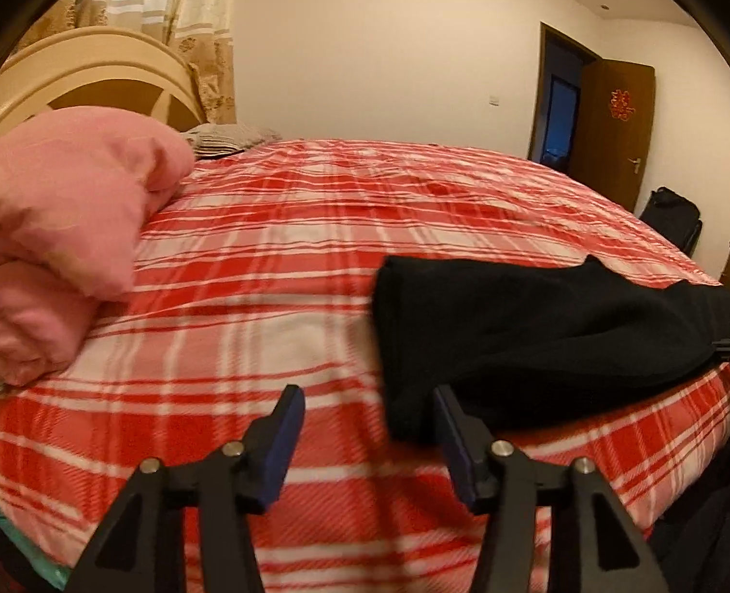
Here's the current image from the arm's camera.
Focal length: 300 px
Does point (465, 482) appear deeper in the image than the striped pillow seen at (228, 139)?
no

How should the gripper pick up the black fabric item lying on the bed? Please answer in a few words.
Pinch a raised fold gently.

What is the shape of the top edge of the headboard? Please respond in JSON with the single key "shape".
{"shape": "curved"}

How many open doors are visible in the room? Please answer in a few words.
One open door.

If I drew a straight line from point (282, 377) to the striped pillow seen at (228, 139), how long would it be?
approx. 997 millimeters

